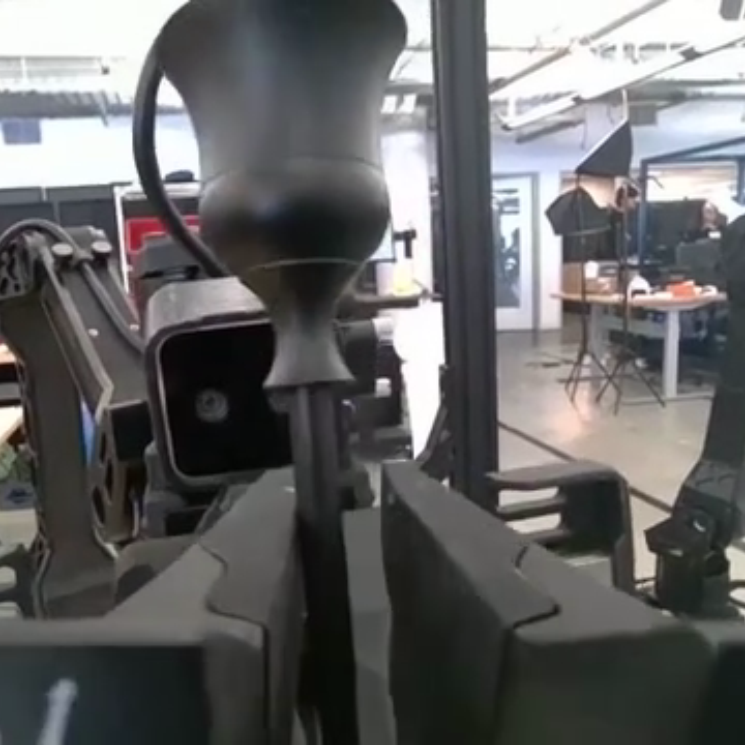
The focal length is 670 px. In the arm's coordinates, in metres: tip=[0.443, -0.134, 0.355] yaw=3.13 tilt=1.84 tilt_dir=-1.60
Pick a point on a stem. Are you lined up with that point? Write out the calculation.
Stem: pixel (319, 477)
Going straight down, the gripper lands at: (348, 495)
Error right in the image ≈ -0.005 m
Error up in the image ≈ -0.010 m (as if seen from straight overhead; perspective puts the point's pixel above the landing spot)
Image right, in the arm's axes = (cos(yaw), sin(yaw)) = (cos(3.13), sin(3.13)) = (-1.000, 0.012)
Image up, in the arm's axes = (-sin(yaw), cos(yaw)) = (-0.012, -1.000)
Move = error right · image right + error up · image up = -0.005 · (-1.000, 0.012) + (-0.010) · (-0.012, -1.000) = (0.005, 0.010) m
Goal = tip + move = (0.443, -0.134) + (0.005, 0.010) = (0.448, -0.124) m
Length of the move = √(0.005² + 0.010²) = 0.011 m
Lined up (within 0.02 m)? 0.011 < 0.02, so yes
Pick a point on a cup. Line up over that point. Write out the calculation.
Cup: pixel (282, 125)
Going straight down, the gripper lands at: (348, 495)
Error right in the image ≈ -0.008 m
Error up in the image ≈ -0.006 m (as if seen from straight overhead; perspective puts the point's pixel above the landing spot)
Image right, in the arm's axes = (cos(yaw), sin(yaw)) = (cos(3.13), sin(3.13)) = (-1.000, 0.012)
Image up, in the arm's axes = (-sin(yaw), cos(yaw)) = (-0.012, -1.000)
Move = error right · image right + error up · image up = -0.008 · (-1.000, 0.012) + (-0.006) · (-0.012, -1.000) = (0.008, 0.006) m
Goal = tip + move = (0.443, -0.134) + (0.008, 0.006) = (0.451, -0.128) m
Length of the move = √(0.008² + 0.006²) = 0.010 m
Lined up before moving (within 0.02 m)? 0.010 < 0.02, so yes
